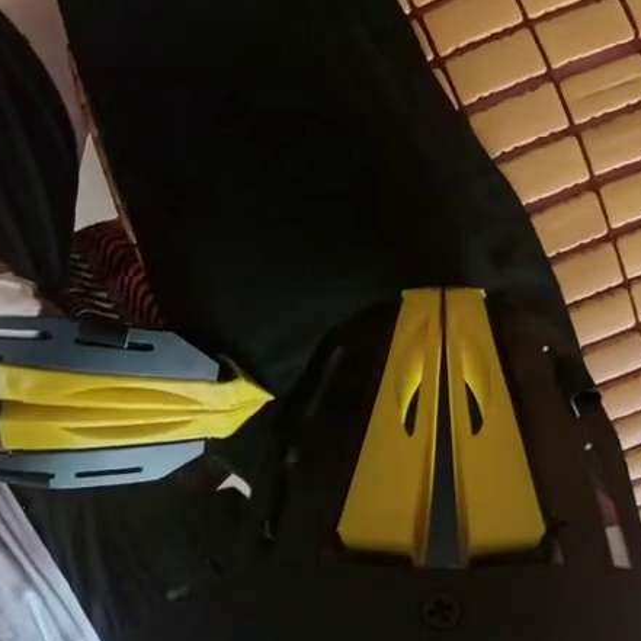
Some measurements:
pixel (x=531, y=122) z-depth: 0.131m.
pixel (x=579, y=172) z-depth: 0.131m.
pixel (x=336, y=239) z-depth: 0.174m.
